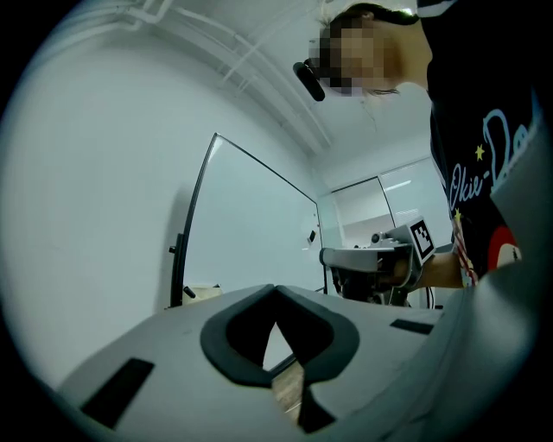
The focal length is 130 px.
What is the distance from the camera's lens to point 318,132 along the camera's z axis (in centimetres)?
215.7

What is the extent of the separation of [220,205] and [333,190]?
2157 mm

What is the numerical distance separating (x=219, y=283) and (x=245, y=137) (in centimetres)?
138.3

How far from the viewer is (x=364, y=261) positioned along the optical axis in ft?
0.47

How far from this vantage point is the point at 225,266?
1.576ft

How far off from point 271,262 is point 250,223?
242 millimetres

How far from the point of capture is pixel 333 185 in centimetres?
222.9

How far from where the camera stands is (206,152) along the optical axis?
20.60 inches

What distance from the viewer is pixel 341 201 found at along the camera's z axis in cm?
215.2

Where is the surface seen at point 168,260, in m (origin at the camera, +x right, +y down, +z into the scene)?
(-0.543, 0.199, 0.532)

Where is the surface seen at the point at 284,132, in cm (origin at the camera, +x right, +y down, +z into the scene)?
(14.0, -160.3, 209.4)

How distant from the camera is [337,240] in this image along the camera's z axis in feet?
5.91

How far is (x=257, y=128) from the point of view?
4.755ft

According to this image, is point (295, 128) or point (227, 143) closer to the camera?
point (227, 143)

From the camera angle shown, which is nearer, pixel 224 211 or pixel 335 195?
pixel 224 211

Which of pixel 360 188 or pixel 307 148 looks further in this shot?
pixel 307 148

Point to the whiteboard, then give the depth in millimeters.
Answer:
(251, 233), 623 millimeters

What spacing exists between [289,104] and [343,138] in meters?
1.32
